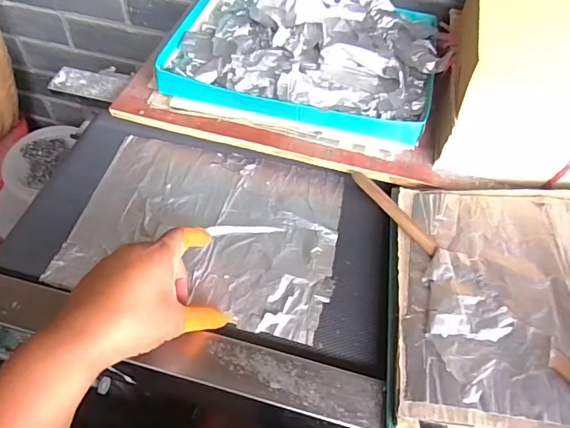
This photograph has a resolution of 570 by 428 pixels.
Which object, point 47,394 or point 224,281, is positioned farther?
point 224,281

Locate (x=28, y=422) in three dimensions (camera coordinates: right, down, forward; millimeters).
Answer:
(-154, 124, 272)

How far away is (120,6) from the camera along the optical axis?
72.1 centimetres

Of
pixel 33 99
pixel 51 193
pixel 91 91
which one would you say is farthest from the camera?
pixel 33 99

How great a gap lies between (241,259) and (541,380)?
25.7cm

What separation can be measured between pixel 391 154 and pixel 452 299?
0.181m

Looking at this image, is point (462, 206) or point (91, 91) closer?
point (462, 206)

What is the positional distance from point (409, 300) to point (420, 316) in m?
0.016

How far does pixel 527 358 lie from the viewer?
13.15 inches

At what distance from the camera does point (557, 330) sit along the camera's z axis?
34.5 centimetres

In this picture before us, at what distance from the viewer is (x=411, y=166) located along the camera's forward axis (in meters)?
0.486

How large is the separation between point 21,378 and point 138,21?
614mm

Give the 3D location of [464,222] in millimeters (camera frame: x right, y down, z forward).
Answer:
(160, 7, 419)

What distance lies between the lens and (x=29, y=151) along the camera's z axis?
77.1 cm

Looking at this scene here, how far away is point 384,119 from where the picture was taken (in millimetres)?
485

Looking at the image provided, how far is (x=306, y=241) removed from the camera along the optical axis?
17.91 inches

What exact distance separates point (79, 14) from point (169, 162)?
431mm

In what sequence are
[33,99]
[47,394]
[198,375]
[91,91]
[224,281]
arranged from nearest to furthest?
[47,394], [198,375], [224,281], [91,91], [33,99]

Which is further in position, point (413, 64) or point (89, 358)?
point (413, 64)

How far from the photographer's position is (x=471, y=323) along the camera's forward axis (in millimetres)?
357

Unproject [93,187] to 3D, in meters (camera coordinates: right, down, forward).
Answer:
(-0.202, -0.028, 0.482)

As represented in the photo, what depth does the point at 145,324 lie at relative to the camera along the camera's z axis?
0.325 m

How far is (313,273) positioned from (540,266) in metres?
0.188
